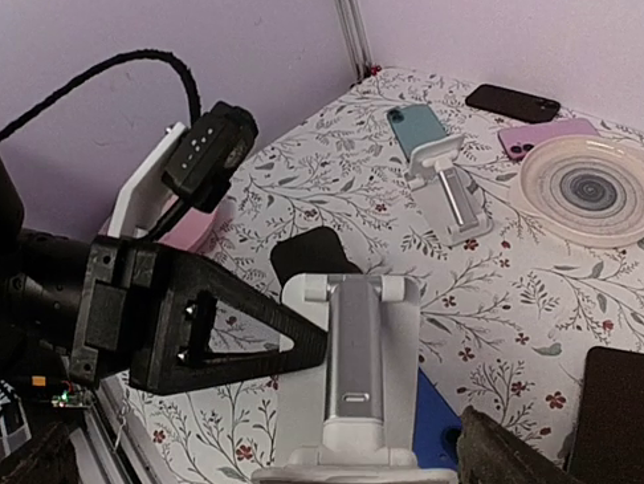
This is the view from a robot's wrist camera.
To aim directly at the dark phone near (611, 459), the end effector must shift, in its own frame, down.
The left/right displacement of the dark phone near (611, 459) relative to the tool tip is 10 inches to the right.
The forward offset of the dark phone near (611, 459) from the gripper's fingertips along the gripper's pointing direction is 3 inches.
